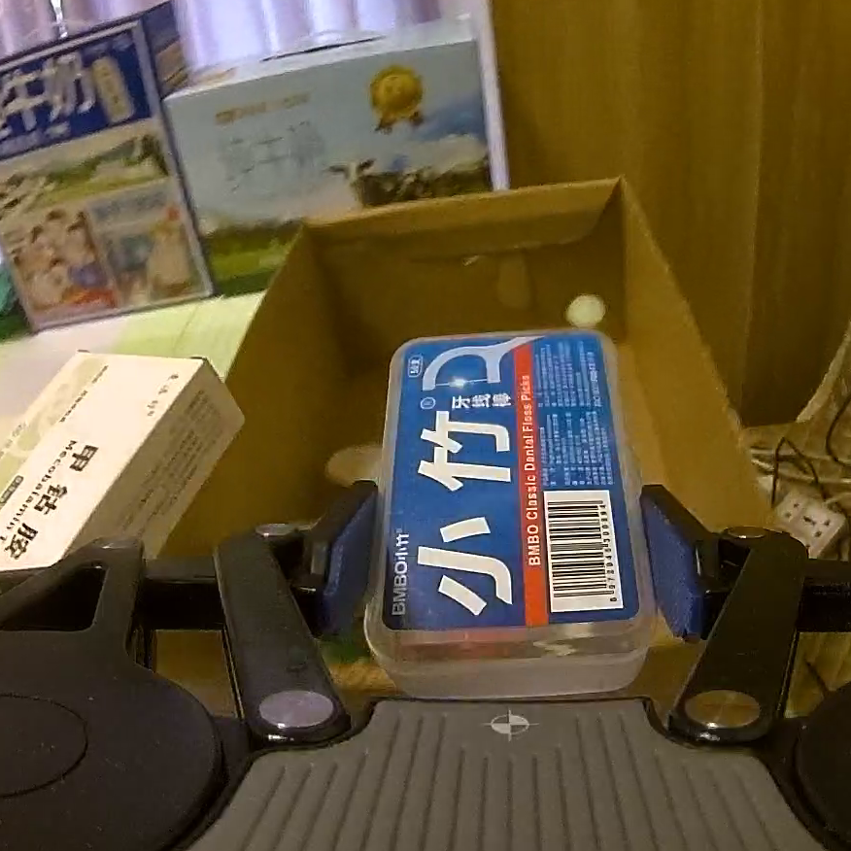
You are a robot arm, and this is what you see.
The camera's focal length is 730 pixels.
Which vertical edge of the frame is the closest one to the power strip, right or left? right
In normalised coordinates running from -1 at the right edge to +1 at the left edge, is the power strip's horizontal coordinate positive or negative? negative
